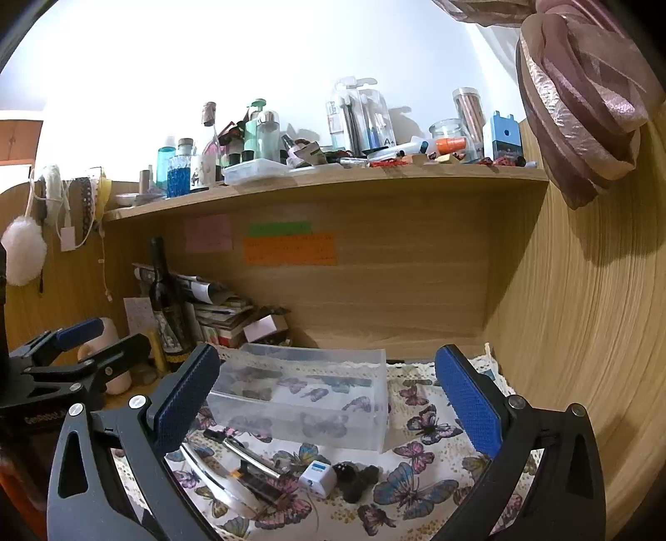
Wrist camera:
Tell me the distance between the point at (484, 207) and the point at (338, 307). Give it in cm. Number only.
37
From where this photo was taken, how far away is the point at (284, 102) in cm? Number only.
48
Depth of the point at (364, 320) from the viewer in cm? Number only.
53
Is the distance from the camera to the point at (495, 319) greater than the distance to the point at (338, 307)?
no
